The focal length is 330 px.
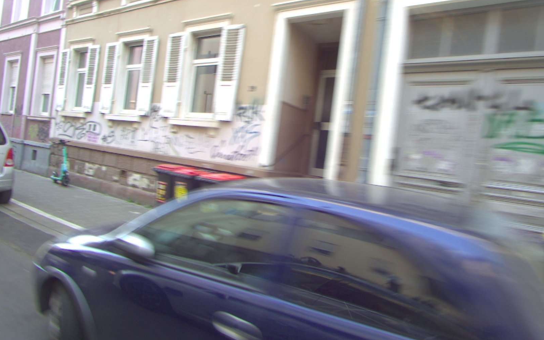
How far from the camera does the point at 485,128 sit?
4201 millimetres

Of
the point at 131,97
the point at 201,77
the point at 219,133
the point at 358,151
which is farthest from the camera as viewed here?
the point at 131,97

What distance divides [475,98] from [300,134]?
10.8 feet

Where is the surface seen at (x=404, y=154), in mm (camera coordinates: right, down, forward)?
(1944, -219, 4794)

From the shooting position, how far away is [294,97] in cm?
646

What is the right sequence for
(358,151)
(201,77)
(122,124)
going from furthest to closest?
(122,124), (201,77), (358,151)

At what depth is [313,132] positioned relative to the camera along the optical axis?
277 inches

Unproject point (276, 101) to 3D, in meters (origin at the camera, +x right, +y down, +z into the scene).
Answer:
(0.09, -1.19, 6.01)

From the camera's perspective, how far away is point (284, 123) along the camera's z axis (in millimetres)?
6294

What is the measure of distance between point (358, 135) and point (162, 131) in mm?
4742

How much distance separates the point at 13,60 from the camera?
13.2m

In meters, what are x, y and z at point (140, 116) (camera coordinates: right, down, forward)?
(-3.17, -1.23, 8.28)

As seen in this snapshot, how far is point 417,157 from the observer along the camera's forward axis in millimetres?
4706

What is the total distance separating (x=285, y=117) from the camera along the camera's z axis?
6306 mm

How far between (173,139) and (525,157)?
645cm

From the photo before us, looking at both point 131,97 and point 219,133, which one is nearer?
point 219,133

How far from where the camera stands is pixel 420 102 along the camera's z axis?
4714 mm

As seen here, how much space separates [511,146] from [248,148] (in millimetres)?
4128

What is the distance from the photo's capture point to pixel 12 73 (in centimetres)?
1359

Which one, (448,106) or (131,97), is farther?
(131,97)

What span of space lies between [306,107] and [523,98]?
3.76 metres

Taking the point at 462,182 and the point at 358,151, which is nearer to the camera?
the point at 462,182

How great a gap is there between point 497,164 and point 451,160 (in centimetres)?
53
